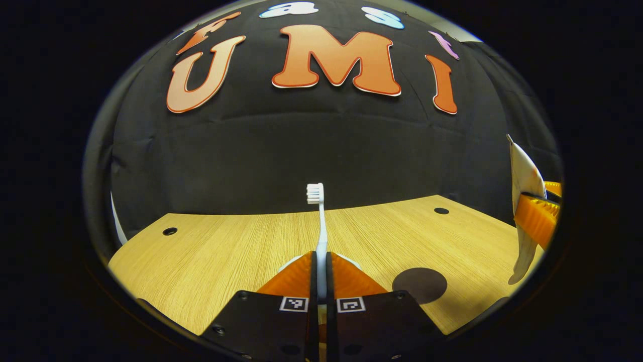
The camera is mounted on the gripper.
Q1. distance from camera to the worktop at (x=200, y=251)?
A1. approximately 10.9 inches

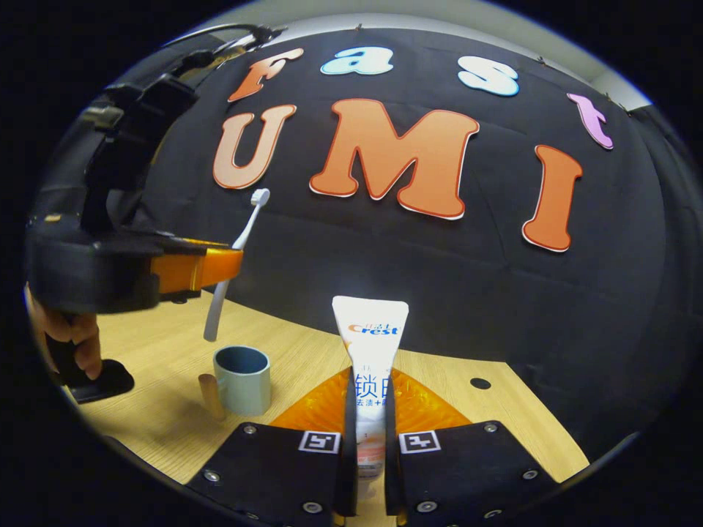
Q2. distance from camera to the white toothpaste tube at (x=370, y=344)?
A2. approximately 5.3 inches

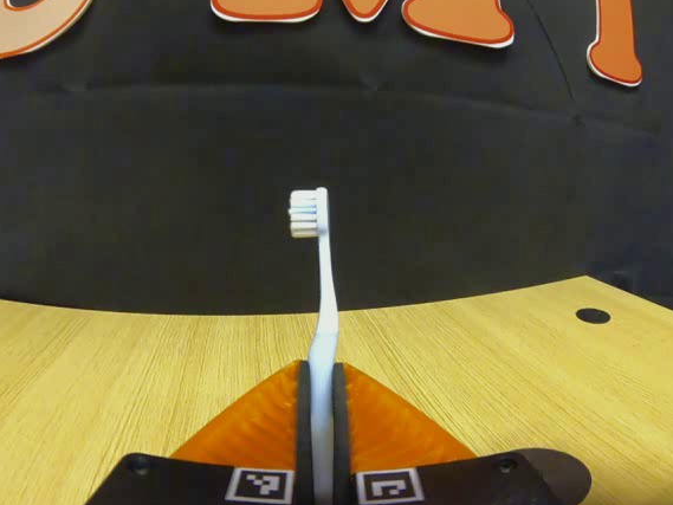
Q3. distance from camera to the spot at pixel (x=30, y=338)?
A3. approximately 14.6 inches

